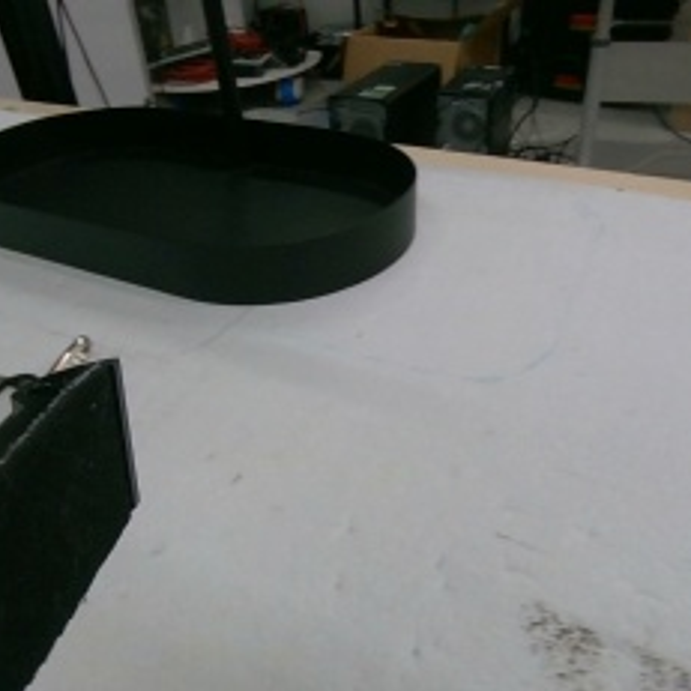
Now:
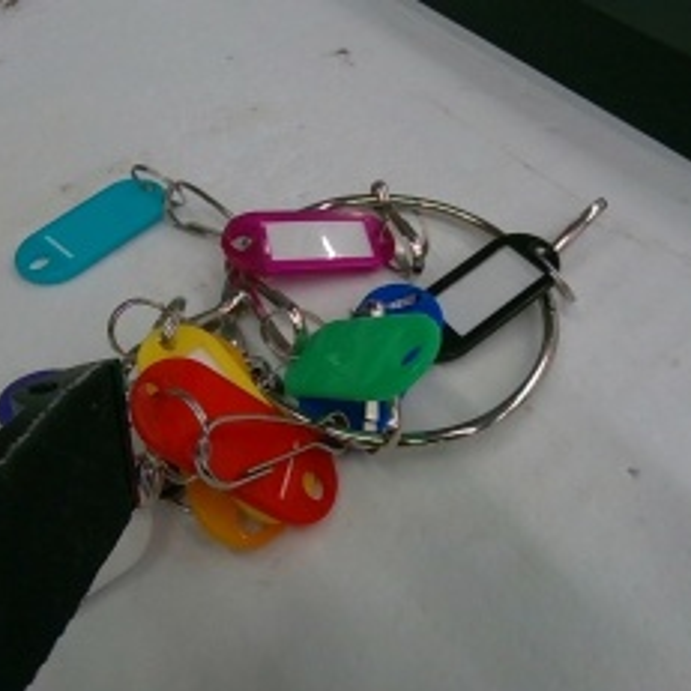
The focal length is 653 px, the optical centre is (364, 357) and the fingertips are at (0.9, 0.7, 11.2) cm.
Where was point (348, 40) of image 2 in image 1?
out of view
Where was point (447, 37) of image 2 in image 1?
[4, 262]
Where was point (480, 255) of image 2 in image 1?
out of view
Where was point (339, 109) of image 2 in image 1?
out of view
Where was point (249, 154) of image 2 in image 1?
out of view
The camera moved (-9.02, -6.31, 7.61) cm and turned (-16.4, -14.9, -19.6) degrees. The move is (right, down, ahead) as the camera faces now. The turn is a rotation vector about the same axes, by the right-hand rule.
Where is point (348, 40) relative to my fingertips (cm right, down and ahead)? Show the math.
Same point in image 1: out of view, so can't triangulate
Estimated depth: about 26.0 cm
Right of the camera = (x - centre x) * depth / focal length = (348 - 364) * 26.0 / 653 = -0.6 cm
Down from the camera = (y - centre y) * depth / focal length = (40 - 357) * 26.0 / 653 = -12.6 cm
From the fingertips = (right, down, depth) - fingertips = (-0.6, -12.6, 26.0) - (0.9, 0.7, 11.2) = (-1.5, -13.3, 14.8) cm
Is that point where the fingertips would close? no
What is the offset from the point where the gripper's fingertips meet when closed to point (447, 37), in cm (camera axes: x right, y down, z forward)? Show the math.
Same point in image 1: (4, 262)
Lens distortion: small
Corrected for the turn = (4, 262) rotated by (16.4, 14.9, 19.6) degrees = (257, -13)
Parallax in x = 257 - 447 = -190 px
Pixels from centre = 257 - 364 = -107 px
Depth = (focal length * move right - pixels from centre * move ahead) / parallax = (653 * (-9.02) - (-107) * 7.61) / (-190) = (-5890.06 - (-814.27)) / (-190) = -5075.79 / (-190) = 26.7 cm
Right of the camera = (x - centre x) * depth / focal length = (447 - 364) * 26.7 / 653 = 3.4 cm
Down from the camera = (y - centre y) * depth / focal length = (37 - 357) * 26.7 / 653 = -13.1 cm
From the fingertips = (right, down, depth) - fingertips = (3.4, -13.1, 26.7) - (0.9, 0.7, 11.2) = (2.5, -13.8, 15.5) cm
Is that point where the fingertips would close? no
